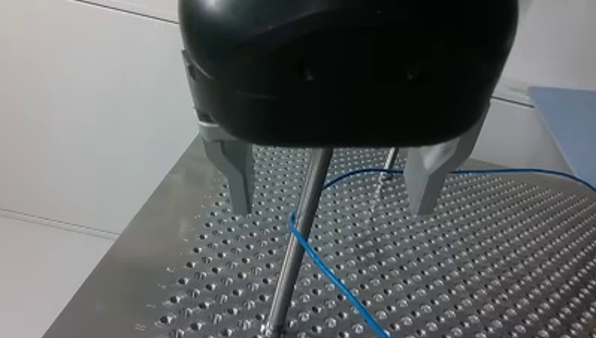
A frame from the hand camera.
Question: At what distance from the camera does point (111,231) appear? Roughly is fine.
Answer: approximately 1.39 m

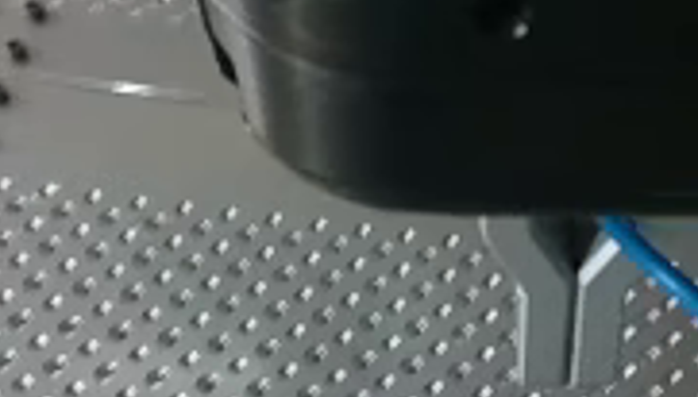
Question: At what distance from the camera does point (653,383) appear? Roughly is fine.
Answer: approximately 0.47 m

